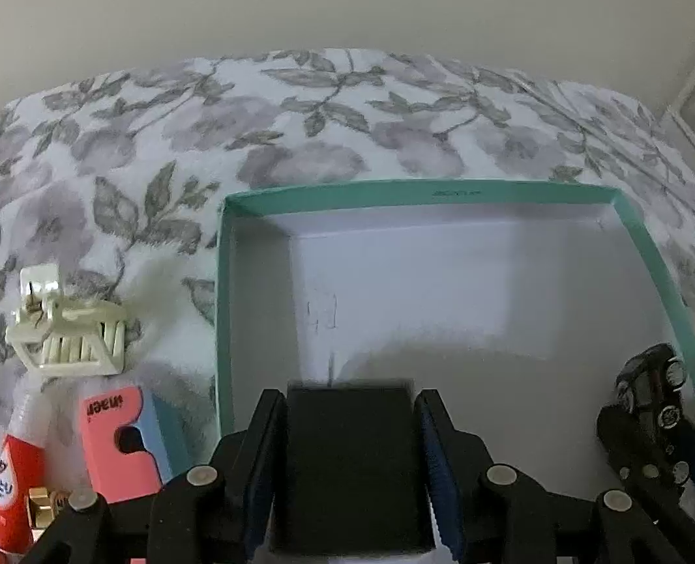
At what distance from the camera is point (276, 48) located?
31.3 cm

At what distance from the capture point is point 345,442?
97mm

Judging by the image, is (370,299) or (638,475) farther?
(370,299)

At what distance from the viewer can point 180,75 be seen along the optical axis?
10.96 inches

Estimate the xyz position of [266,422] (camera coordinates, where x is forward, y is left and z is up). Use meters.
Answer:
(0.097, 0.021, -0.036)

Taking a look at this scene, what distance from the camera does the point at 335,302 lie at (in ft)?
0.590

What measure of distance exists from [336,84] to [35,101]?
0.288 metres

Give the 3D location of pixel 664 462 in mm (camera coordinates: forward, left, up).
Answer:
(108, -125, -69)

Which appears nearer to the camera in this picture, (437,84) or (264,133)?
(264,133)

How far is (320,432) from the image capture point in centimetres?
9.8

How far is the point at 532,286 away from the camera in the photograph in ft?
0.637

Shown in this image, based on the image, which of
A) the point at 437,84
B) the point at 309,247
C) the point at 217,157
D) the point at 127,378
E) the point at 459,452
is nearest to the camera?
the point at 459,452

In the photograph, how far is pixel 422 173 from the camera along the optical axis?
0.761ft

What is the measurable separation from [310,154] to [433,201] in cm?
8.2

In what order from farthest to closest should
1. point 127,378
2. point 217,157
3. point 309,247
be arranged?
1. point 217,157
2. point 309,247
3. point 127,378

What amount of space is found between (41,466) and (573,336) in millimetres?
260

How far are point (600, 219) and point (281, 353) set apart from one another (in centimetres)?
21.3

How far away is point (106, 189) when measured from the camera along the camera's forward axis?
206 mm

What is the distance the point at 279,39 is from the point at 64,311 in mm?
294

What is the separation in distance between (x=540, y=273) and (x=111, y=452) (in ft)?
0.715

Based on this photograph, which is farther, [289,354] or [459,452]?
[289,354]

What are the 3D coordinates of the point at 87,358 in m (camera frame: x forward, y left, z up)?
(0.155, 0.121, -0.034)

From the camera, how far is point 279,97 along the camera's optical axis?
0.865 ft
